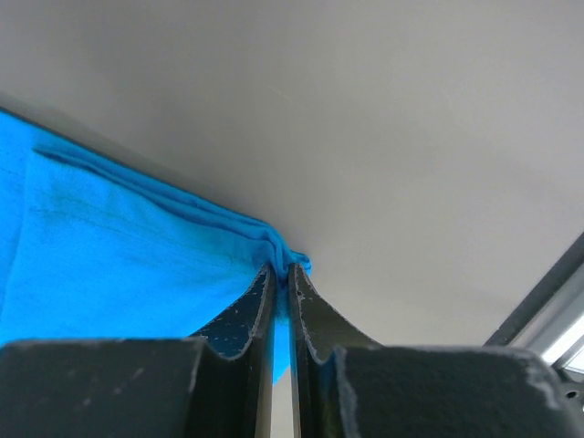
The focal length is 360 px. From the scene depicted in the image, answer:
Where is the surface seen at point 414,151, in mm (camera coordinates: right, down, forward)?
(47, -27, 136)

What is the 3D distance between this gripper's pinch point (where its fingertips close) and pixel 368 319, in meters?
0.055

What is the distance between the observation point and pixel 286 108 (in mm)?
123

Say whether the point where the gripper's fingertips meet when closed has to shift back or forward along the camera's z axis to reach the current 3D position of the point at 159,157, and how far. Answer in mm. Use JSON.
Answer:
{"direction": "back", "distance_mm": 24}

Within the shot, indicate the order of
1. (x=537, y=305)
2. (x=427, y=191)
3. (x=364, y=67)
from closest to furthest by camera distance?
(x=364, y=67), (x=427, y=191), (x=537, y=305)

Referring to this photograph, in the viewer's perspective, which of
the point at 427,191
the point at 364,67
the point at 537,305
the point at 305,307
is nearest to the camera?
the point at 305,307

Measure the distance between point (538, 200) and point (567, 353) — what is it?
0.107 metres

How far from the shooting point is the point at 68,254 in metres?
0.134

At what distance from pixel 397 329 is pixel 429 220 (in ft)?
0.205

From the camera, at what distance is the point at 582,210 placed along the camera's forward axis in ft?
0.521

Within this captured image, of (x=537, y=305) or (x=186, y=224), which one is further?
(x=537, y=305)

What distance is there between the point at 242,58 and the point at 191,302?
96mm

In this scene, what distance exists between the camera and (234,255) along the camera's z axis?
141 millimetres

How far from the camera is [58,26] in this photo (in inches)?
4.11

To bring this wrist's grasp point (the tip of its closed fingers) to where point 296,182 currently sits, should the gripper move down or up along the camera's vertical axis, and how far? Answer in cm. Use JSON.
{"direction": "up", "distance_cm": 3.5}

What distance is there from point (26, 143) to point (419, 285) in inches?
6.51

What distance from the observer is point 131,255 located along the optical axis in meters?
0.136

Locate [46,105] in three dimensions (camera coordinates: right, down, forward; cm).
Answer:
(-7.9, -3.8, 11.4)

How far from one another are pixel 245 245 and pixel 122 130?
2.33 inches

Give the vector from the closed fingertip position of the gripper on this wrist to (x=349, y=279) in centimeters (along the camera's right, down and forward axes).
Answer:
(3.0, 0.6, 1.2)

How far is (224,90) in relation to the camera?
0.386ft

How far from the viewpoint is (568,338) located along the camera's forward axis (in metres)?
0.192

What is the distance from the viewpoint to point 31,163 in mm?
119

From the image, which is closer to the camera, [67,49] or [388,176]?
[67,49]

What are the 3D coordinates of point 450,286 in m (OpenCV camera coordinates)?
(0.076, 0.031, 0.170)
